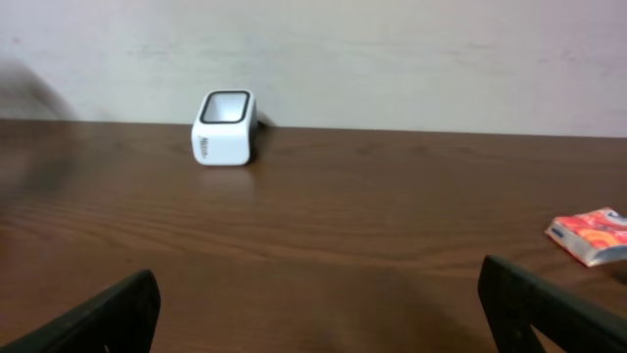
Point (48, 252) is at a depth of 35 centimeters.
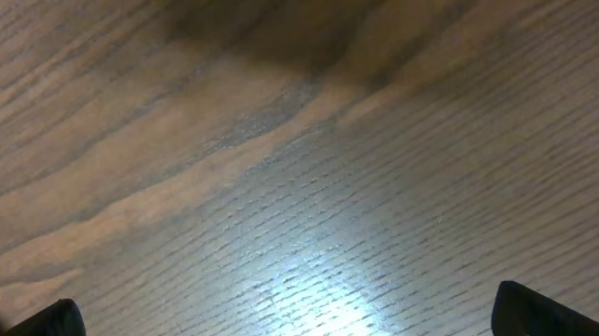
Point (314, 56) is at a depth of 17 centimeters.
